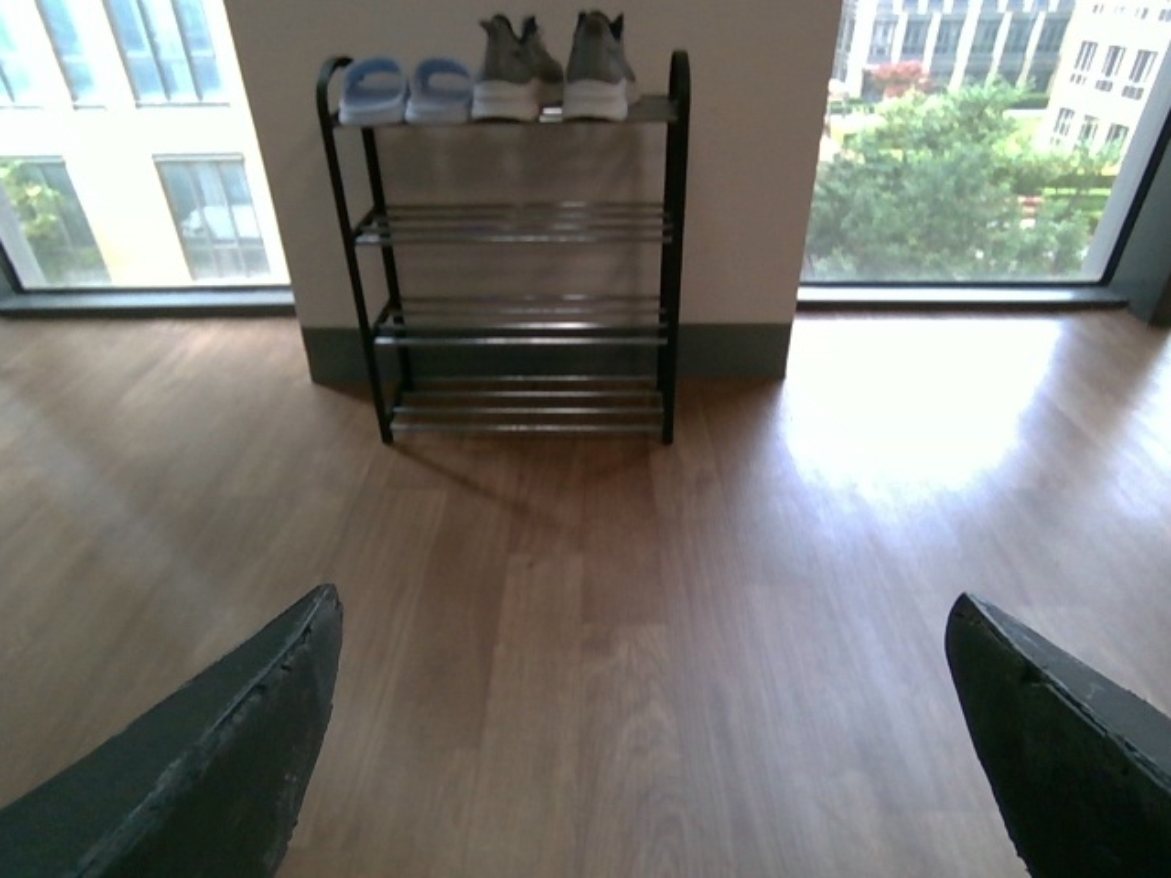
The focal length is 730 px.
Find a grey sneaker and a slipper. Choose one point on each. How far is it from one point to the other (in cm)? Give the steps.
Grey sneaker: pixel (595, 74), depth ≈ 97.5 cm
Slipper: pixel (376, 83), depth ≈ 101.5 cm
Gap across the image ≈ 30.8 cm
Depth gap = 101.5 - 97.5 = 4.0 cm
Straight-line distance = √(gap across the image² + depth gap²) = √(30.8² + 4.0²) = 31.1 cm
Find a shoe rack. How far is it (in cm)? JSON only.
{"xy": [599, 401], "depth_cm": 133.8}
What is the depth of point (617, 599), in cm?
92.7
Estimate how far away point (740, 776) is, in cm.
72.3
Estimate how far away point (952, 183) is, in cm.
153.2
